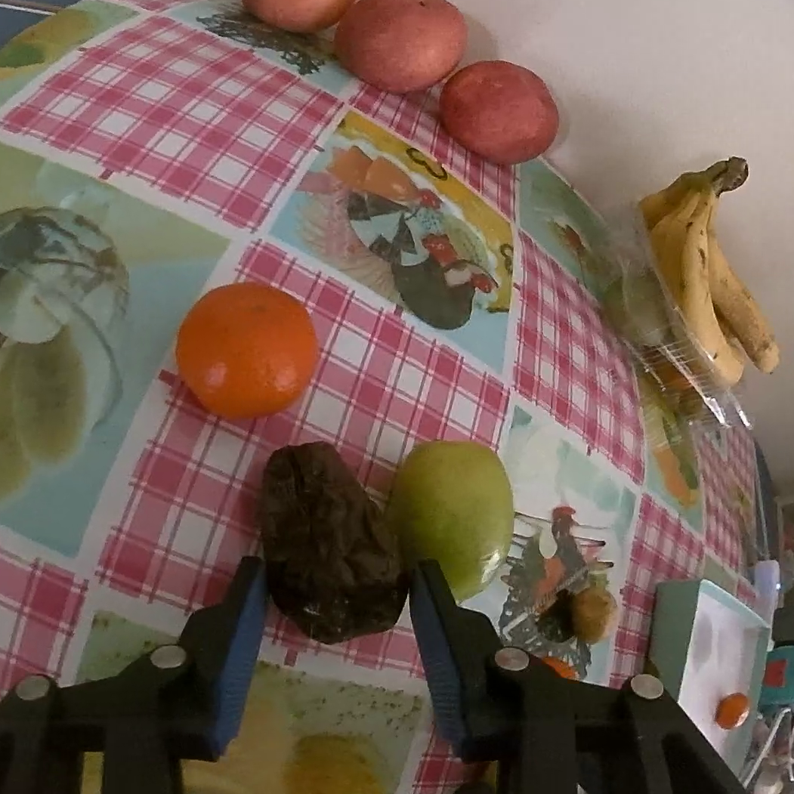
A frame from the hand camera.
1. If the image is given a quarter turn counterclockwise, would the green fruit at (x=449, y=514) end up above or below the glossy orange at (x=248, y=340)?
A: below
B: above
B
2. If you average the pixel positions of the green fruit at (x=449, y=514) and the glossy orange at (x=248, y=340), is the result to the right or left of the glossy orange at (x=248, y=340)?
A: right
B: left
A
